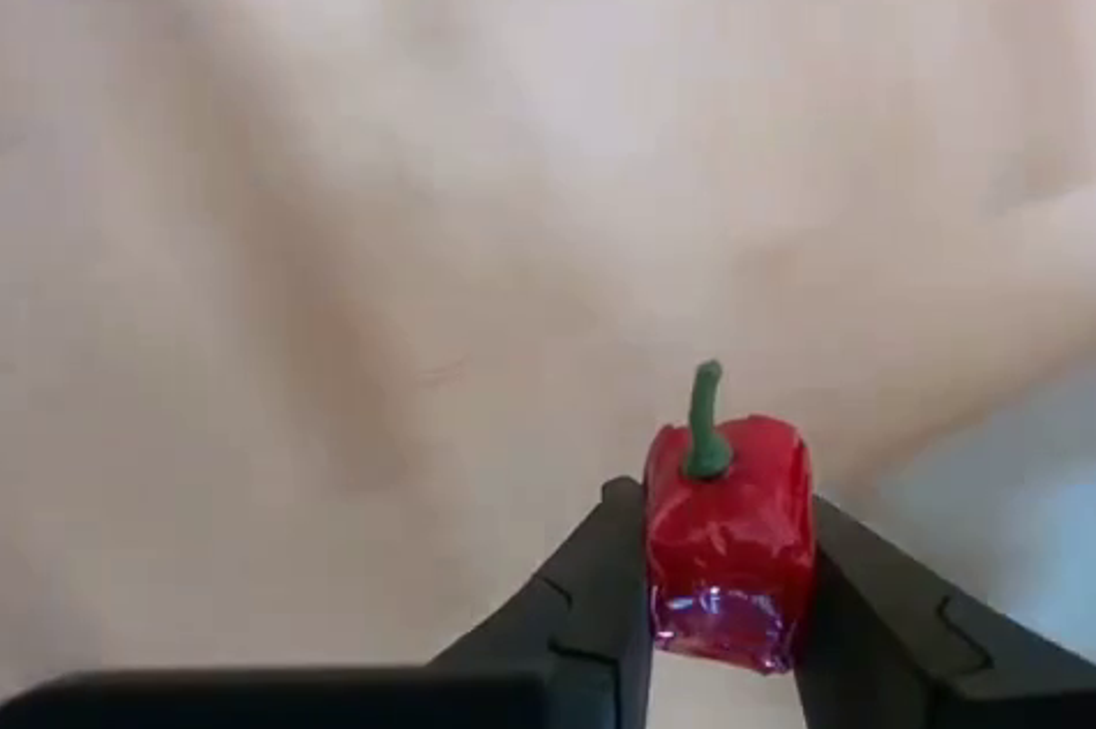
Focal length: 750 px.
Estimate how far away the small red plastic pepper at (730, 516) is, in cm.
8.6
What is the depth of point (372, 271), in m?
0.177
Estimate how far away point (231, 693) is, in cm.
3.4
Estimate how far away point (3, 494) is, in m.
0.166
